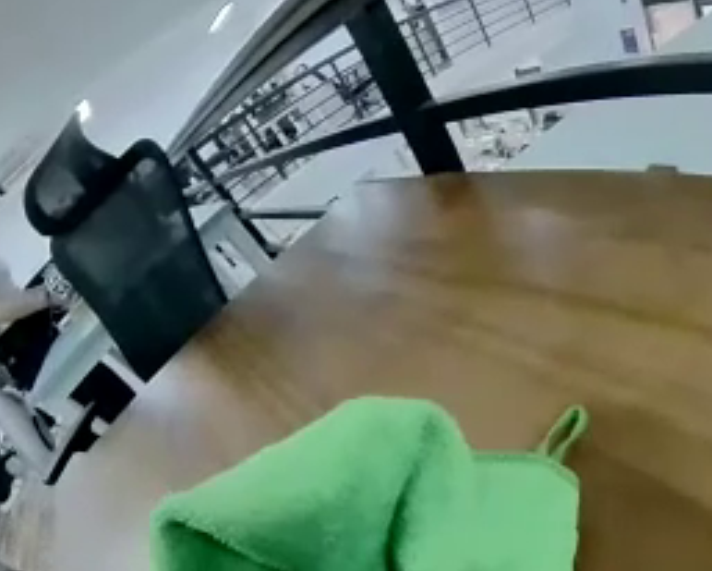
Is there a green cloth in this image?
yep
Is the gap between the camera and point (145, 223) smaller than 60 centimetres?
nope
